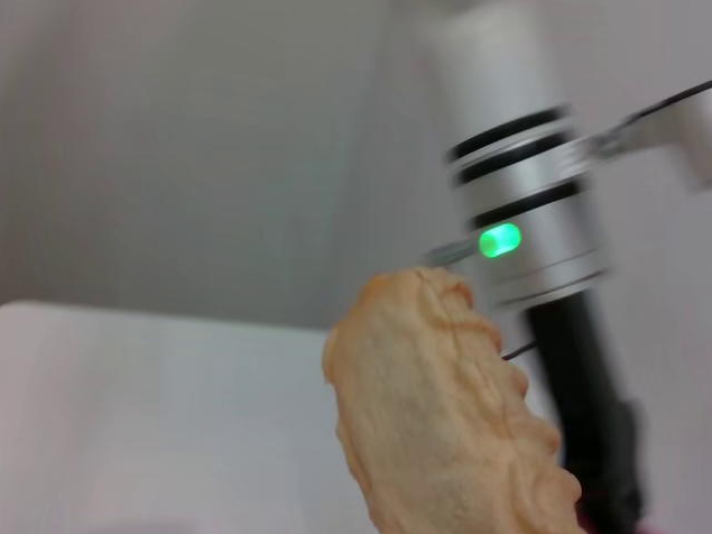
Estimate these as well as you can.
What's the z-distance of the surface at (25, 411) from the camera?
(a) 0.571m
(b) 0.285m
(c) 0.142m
a
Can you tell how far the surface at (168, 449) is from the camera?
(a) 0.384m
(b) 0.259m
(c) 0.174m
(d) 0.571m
d
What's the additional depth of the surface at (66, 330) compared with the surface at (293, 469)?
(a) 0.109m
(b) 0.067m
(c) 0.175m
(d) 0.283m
a
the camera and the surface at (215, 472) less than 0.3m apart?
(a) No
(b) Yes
a
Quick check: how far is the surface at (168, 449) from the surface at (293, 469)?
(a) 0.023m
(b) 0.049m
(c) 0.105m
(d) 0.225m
c
